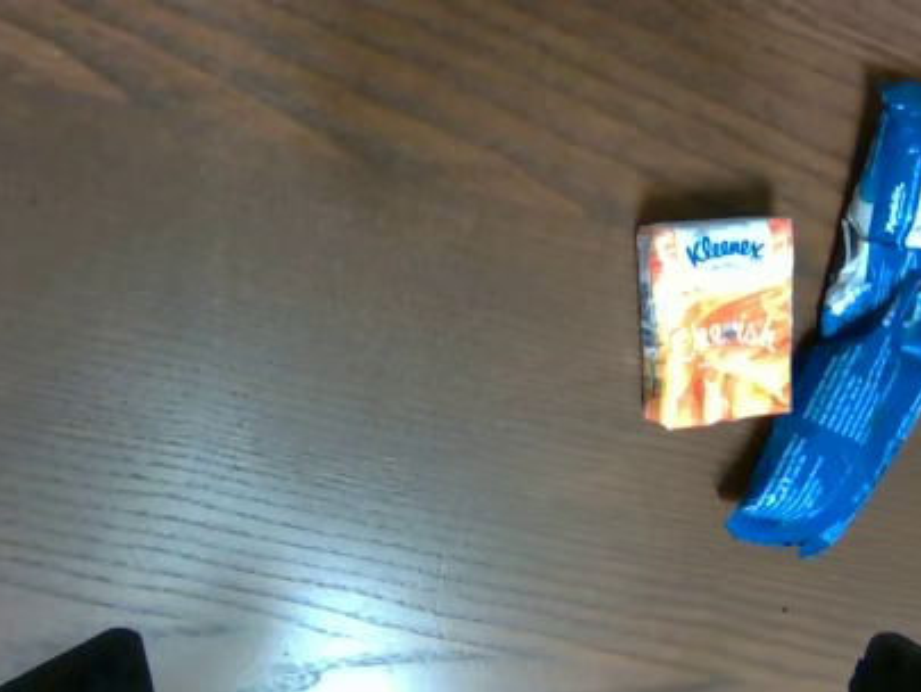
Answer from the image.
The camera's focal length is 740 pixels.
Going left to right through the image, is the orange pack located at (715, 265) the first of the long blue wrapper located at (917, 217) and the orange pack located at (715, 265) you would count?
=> yes
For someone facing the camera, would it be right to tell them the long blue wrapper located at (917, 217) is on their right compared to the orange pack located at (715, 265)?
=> no
